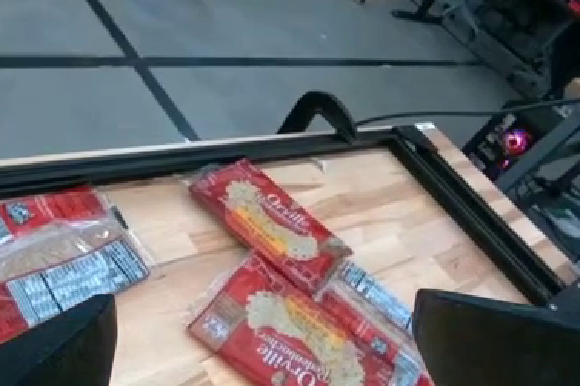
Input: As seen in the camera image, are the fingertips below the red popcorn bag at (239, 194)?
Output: Yes.
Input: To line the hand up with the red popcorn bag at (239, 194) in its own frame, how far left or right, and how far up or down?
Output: Right by 0.4 in, down by 3.5 in.
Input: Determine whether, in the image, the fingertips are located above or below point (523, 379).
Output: Above.
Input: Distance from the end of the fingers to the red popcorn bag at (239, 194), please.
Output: 16.5 in.
